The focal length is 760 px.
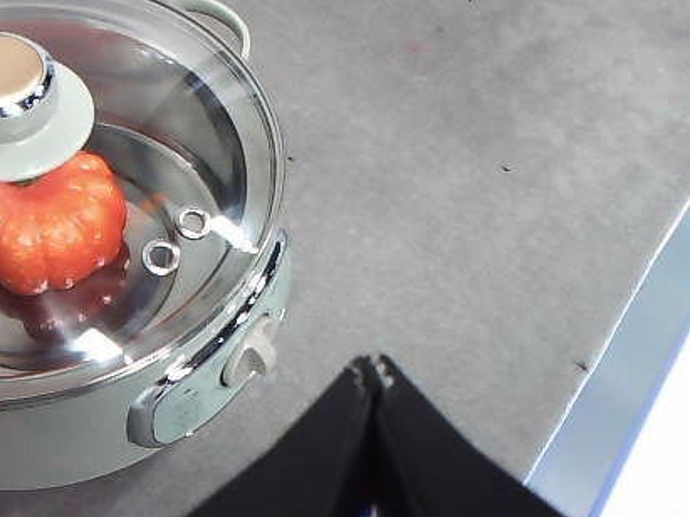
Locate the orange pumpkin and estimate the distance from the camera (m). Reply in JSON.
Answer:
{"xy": [41, 224], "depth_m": 0.385}

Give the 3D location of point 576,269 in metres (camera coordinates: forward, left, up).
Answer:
(0.541, -0.166, -0.008)

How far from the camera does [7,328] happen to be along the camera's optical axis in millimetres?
412

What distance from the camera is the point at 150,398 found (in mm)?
343

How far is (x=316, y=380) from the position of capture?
474 mm

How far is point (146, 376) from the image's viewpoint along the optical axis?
33.1 centimetres

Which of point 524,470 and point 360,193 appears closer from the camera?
point 524,470

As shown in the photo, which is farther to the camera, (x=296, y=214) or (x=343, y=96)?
(x=343, y=96)

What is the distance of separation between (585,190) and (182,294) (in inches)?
13.14

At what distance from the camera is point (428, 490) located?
8.7cm

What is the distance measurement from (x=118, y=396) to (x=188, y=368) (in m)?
0.032

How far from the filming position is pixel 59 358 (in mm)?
410

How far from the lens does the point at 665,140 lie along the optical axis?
0.617m

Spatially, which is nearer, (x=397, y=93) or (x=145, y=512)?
(x=145, y=512)

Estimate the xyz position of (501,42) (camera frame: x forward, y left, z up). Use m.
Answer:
(0.645, -0.134, 0.186)

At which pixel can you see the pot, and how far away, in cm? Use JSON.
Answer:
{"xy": [22, 412], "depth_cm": 31.4}

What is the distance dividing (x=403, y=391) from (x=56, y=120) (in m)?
0.269

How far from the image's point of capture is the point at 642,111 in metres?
0.630

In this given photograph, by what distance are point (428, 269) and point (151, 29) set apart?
0.774ft
